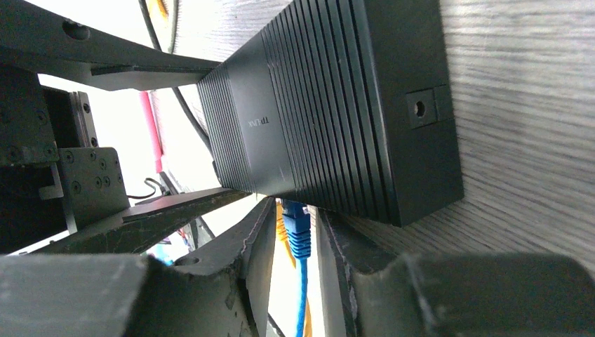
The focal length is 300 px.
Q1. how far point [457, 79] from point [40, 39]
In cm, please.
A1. ~14.5 centimetres

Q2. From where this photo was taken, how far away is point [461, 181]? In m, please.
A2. ~0.085 metres

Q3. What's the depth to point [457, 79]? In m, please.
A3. ~0.081 metres

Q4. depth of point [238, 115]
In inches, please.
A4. ~5.4 inches

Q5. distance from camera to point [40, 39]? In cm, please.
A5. ~11.3 centimetres

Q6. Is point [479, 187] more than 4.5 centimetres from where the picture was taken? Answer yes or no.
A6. yes

